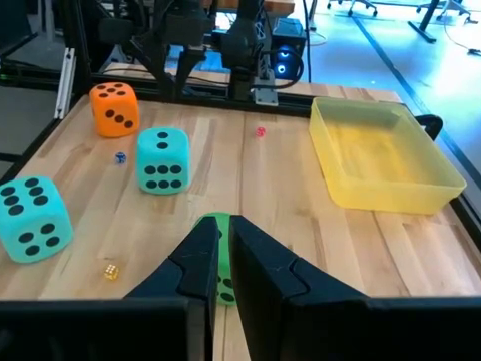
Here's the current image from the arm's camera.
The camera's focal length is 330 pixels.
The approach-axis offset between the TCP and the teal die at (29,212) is 24.6cm.
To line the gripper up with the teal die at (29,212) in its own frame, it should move 20.7cm left and 11.5cm down.
